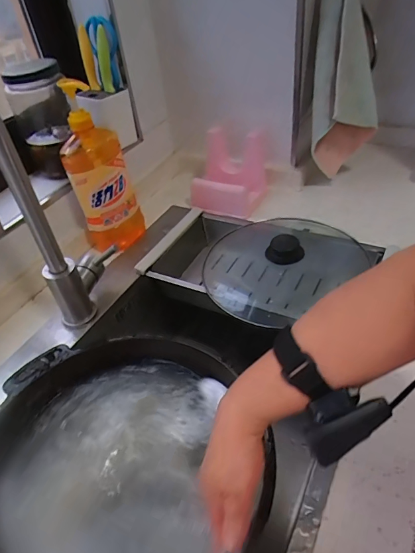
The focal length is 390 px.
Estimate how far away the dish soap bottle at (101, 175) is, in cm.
64.6
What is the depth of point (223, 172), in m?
0.715
